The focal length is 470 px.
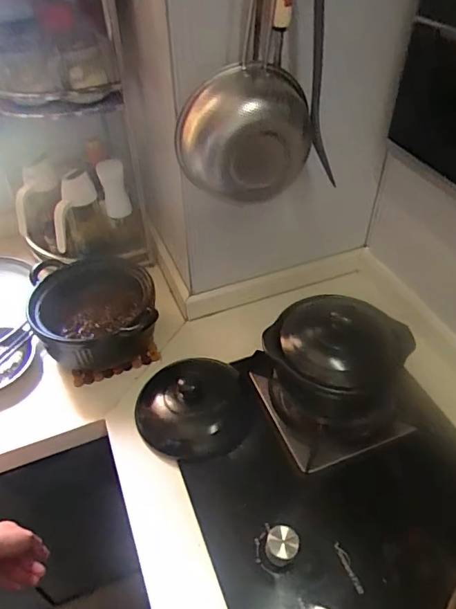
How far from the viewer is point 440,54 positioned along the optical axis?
0.582m

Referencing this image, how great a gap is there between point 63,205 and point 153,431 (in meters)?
0.469

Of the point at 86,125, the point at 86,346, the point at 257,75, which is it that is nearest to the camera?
the point at 257,75

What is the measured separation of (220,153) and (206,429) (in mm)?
398

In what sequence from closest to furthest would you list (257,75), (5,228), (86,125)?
(257,75)
(86,125)
(5,228)

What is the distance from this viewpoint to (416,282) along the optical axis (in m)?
0.903

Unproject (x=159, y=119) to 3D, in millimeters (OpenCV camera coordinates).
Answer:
(-127, -344, 872)

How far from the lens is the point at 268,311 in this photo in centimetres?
93.6

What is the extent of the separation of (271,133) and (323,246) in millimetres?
407

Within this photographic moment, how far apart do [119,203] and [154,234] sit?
0.300 feet

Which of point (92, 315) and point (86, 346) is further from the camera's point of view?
point (92, 315)

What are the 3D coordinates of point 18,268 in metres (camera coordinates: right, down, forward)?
(-0.447, -0.077, 1.000)

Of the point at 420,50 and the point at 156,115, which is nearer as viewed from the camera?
the point at 420,50

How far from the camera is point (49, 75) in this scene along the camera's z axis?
27.98 inches

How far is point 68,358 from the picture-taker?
2.474 feet

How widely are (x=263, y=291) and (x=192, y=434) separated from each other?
1.093 feet

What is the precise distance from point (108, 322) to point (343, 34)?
578 mm

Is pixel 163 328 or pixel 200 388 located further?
pixel 163 328

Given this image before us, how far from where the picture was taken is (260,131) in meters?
0.573

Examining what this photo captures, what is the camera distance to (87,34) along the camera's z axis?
2.473ft

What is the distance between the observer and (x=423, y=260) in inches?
34.01

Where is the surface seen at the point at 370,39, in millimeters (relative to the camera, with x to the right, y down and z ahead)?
(205, -380, 674)

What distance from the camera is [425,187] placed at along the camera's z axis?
0.754 metres
